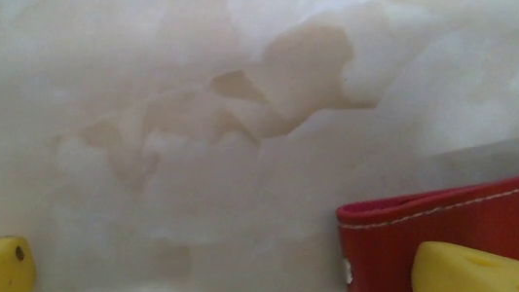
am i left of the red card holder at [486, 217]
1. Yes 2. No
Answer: 1.
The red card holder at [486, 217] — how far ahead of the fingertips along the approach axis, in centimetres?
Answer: 0.9 centimetres
